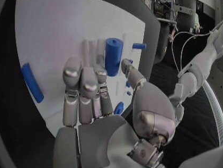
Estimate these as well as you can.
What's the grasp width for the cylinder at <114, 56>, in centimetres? The estimated width of the cylinder at <114, 56> is 3.3 cm.
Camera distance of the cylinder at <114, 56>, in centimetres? Seen from the camera, the cylinder at <114, 56> lies at a depth of 13.1 cm.
